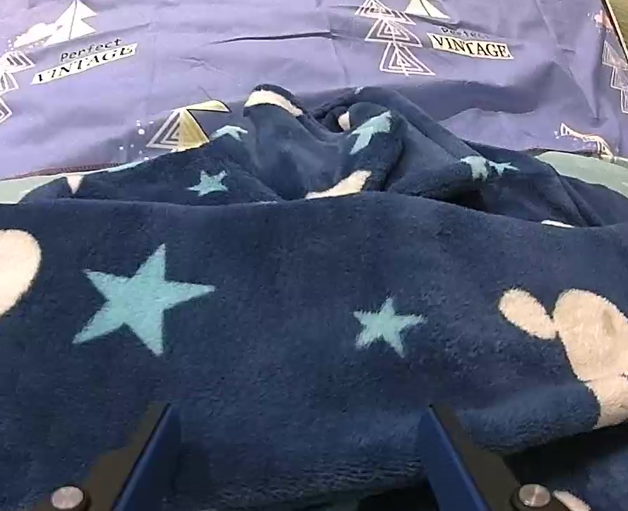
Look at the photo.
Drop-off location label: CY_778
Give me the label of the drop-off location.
CY_778
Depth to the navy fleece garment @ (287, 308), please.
About 15.7 cm.
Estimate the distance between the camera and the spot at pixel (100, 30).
About 55.1 cm.
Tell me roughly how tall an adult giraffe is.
An adult giraffe is usually about 4.3 to 5.5 metres tall.
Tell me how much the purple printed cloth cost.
I can't tell what the purple cloth cost from the photo.
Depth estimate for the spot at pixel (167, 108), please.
About 44.6 cm.
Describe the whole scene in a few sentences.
A fuzzy navy fabric with teal stars and cream shapes lies loosely folded across most of the view. Behind it is a purple printed cloth with triangle designs and the words "Perfect VINTAGE". Two gripper fingers reach in from the bottom corners.
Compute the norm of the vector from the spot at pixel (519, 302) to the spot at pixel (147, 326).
About 14.6 cm.
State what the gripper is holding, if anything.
The gripper's fingers are spread apart and don't appear to be holding anything.
